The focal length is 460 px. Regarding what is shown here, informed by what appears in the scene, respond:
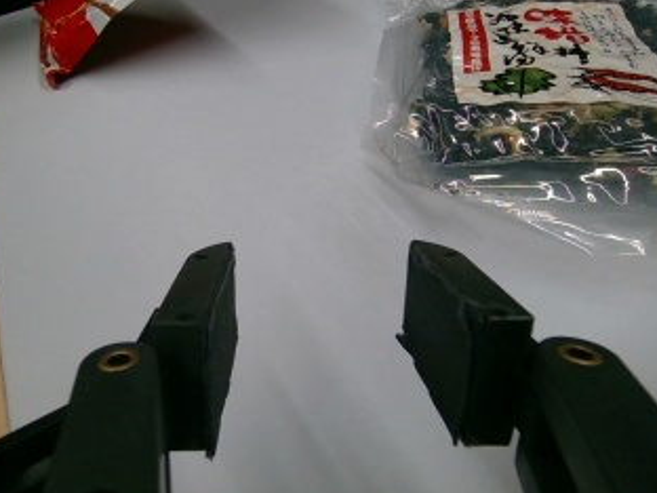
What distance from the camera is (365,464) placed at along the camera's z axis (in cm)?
14.2

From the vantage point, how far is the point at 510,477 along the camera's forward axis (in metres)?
0.14

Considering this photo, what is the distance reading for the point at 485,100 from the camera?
0.23m

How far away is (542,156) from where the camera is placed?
0.669ft

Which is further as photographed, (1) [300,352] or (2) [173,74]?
(2) [173,74]

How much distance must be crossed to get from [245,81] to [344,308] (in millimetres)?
190

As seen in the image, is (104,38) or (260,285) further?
(104,38)

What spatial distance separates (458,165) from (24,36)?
1.273 ft

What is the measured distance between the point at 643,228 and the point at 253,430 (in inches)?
6.55

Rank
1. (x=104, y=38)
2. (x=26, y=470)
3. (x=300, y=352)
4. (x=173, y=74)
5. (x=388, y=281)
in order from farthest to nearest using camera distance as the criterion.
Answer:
1. (x=104, y=38)
2. (x=173, y=74)
3. (x=388, y=281)
4. (x=300, y=352)
5. (x=26, y=470)

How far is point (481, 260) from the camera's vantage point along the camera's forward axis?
193 millimetres

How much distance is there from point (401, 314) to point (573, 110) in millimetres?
125

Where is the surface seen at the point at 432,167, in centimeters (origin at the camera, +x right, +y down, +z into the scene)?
(4.5, -3.5, 20.8)

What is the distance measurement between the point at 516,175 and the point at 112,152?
213 millimetres

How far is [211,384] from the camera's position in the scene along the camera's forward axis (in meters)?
0.07

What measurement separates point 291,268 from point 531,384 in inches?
5.14

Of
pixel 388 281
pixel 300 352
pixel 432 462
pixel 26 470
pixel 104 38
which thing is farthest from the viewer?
pixel 104 38

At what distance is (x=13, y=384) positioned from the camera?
162 mm

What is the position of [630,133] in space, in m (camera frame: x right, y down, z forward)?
(0.126, -0.047, 0.204)

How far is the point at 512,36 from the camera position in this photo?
0.879ft

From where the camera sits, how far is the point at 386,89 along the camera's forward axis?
27.5cm

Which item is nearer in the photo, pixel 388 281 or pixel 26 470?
pixel 26 470

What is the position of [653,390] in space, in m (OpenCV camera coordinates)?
(0.103, 0.046, 0.156)
